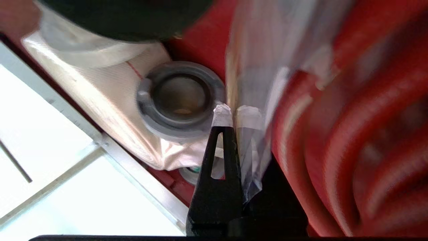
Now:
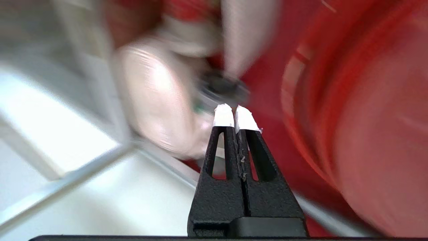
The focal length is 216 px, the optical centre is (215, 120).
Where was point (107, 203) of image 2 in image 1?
[73, 224]
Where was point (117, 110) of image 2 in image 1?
[66, 115]
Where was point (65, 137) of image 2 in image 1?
[41, 126]
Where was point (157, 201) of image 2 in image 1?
[128, 226]
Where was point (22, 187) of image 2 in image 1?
[3, 185]
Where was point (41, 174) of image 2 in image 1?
[20, 170]
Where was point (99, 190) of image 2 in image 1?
[65, 208]
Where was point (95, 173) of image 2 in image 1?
[59, 187]
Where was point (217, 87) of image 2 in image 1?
[179, 103]
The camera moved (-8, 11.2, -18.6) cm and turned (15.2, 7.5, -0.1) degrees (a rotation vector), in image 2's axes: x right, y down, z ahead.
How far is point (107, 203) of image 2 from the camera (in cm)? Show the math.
In image 1: (73, 224)
Lens distortion: small
Without the rotation = (73, 224) rotated by (-15.2, -7.5, 0.1) degrees = (-9, 327)
Disparity in y = 327 - 203 = 124 px
Pixels from centre = 327 - 120 = 207 px
Depth = (focal length * move down - pixels from centre * move ahead) / disparity = (216 * 11.2 - 207 * (-18.6)) / 124 = (2419.2 - (-3850.2)) / 124 = 6269.4 / 124 = 50.6 cm
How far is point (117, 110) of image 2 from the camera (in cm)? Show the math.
In image 1: (66, 115)
Lens distortion: small
Without the rotation = (66, 115) rotated by (-15.2, -7.5, 0.1) degrees = (14, 176)
Disparity in x = 14 - 117 = -103 px
Pixels from centre = 14 - 215 = -201 px
Depth = (focal length * move right - pixels from centre * move ahead) / disparity = (216 * (-8) - (-201) * (-18.6)) / (-103) = (-1728 - 3738.6) / (-103) = -5466.6 / (-103) = 53.1 cm
